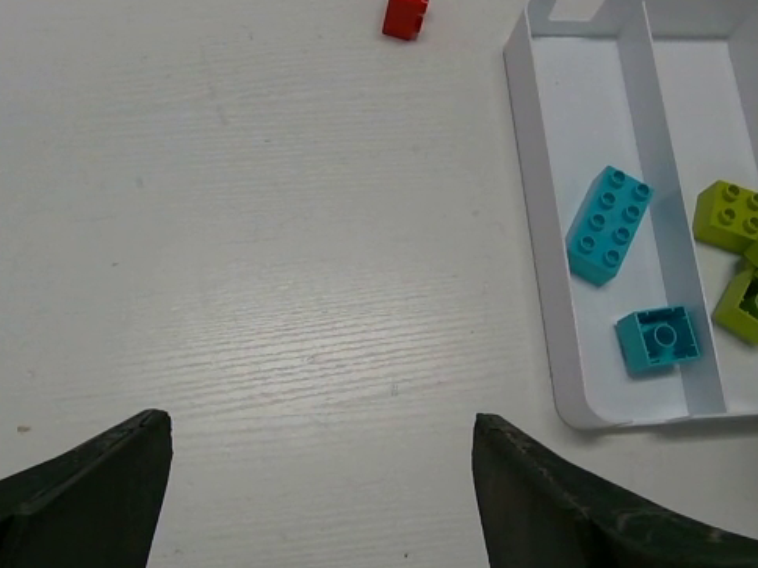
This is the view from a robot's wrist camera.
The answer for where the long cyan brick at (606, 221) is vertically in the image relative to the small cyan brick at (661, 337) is up.
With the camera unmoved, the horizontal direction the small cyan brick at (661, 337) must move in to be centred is left.
